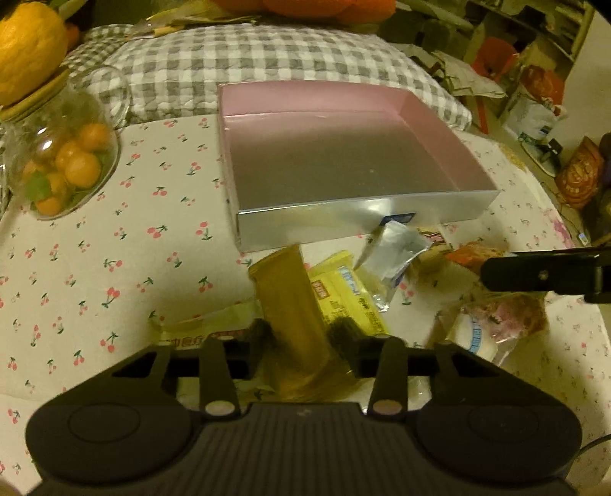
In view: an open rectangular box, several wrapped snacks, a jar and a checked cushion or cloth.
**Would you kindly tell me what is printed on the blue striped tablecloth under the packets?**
The tablecloth is actually not blue striped; it is a pale cloth with a small red cherry-like print.

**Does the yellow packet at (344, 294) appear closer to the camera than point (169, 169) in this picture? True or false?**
true

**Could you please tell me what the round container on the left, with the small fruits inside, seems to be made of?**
It seems to be made of clear glass.

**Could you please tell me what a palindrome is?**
A palindrome is a word or phrase that reads the same forwards and backwards, such as "level".

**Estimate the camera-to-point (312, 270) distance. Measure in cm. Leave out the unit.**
19.1

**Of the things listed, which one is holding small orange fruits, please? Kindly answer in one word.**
Jar

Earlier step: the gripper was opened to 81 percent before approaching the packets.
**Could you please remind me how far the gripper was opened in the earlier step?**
81 percent

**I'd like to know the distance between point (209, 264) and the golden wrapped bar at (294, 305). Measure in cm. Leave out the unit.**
7.8

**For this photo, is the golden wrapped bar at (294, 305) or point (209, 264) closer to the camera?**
golden wrapped bar at (294, 305)

